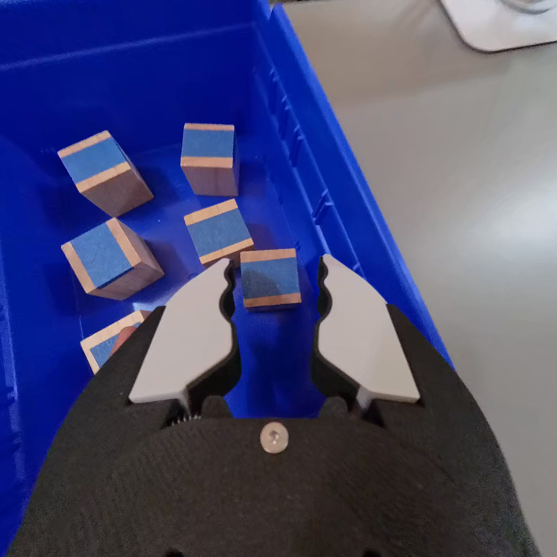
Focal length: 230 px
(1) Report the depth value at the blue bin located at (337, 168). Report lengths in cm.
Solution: 12.0 centimeters
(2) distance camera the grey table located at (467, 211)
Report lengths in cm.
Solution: 22.6 centimeters
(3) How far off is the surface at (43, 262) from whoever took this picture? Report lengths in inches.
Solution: 6.6 inches
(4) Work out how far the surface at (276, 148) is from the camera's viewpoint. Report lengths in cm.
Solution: 18.6 centimeters
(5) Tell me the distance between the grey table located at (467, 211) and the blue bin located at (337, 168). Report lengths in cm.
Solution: 18.6 centimeters
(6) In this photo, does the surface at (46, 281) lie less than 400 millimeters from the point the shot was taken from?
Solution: yes
